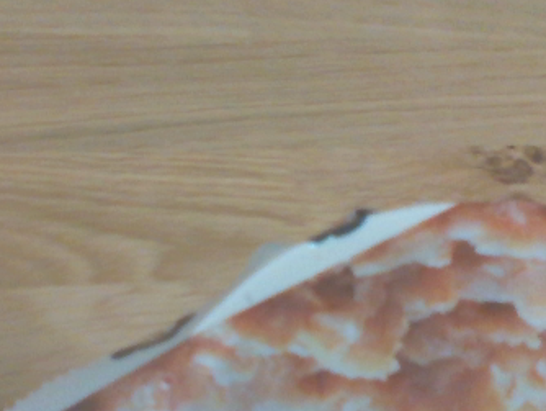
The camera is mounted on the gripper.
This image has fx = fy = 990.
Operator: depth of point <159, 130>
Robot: 34.0 cm
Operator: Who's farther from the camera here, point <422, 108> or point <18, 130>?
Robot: point <422, 108>
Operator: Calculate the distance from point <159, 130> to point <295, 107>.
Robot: 5.3 cm
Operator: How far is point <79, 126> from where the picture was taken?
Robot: 33.1 cm
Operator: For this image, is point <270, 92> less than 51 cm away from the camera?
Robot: yes
